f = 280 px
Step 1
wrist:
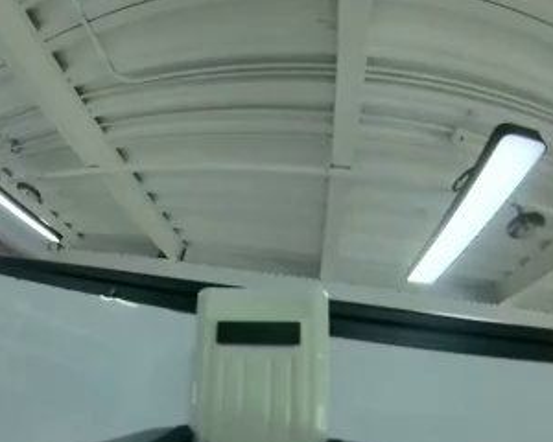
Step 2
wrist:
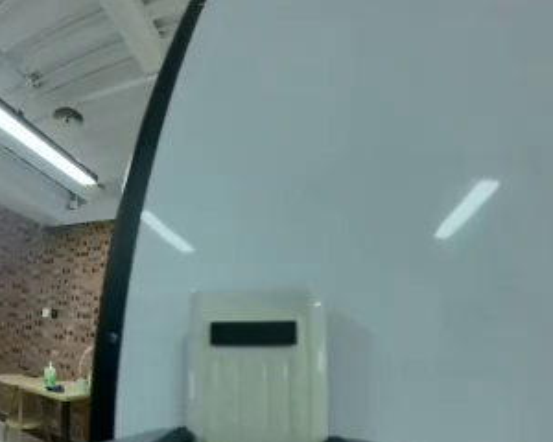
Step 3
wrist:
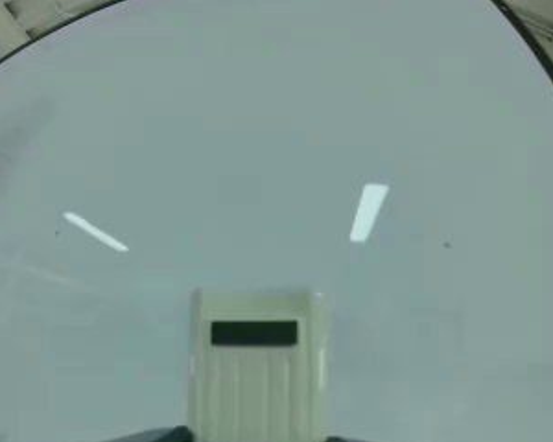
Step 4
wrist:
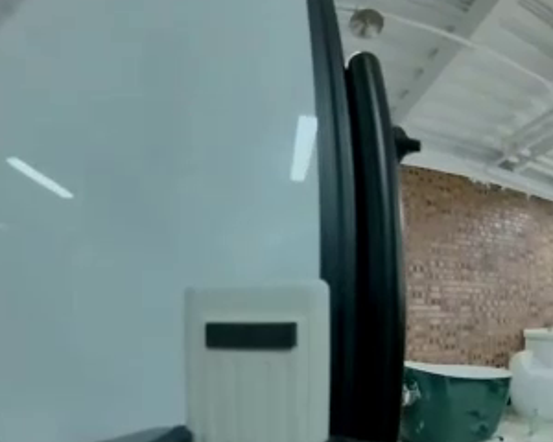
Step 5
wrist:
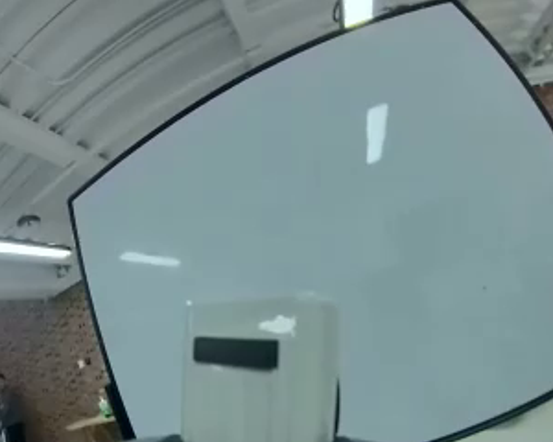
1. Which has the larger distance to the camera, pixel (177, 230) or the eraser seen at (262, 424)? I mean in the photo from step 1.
Pixel (177, 230).
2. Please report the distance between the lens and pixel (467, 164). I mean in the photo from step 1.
1.46 m.
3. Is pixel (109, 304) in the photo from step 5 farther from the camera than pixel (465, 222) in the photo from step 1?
No.
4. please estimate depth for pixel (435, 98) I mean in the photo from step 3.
0.22 m.
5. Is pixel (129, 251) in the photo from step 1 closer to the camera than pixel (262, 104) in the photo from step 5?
No.
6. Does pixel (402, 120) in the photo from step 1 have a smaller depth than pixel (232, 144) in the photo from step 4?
No.
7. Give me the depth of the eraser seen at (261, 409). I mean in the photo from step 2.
0.09 m.
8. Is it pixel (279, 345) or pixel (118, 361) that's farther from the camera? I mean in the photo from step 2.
Pixel (118, 361).
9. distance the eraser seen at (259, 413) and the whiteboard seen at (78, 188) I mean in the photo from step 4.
0.17 m.
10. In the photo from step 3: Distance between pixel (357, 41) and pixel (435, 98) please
0.09 m.
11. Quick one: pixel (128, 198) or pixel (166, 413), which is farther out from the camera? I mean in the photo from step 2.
Pixel (128, 198).
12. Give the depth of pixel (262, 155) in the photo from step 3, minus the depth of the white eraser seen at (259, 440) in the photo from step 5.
0.13 m.
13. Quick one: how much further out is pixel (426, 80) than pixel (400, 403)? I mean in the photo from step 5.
0.13 m.
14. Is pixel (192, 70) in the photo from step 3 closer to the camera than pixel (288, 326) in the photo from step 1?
No.
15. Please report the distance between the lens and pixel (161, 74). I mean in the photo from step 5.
1.87 m.
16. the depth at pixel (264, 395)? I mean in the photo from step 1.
0.09 m.
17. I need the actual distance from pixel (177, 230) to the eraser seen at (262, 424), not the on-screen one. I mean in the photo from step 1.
2.79 m.
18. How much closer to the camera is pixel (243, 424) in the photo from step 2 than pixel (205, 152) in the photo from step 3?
0.12 m.
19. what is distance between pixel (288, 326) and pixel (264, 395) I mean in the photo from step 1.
0.03 m.
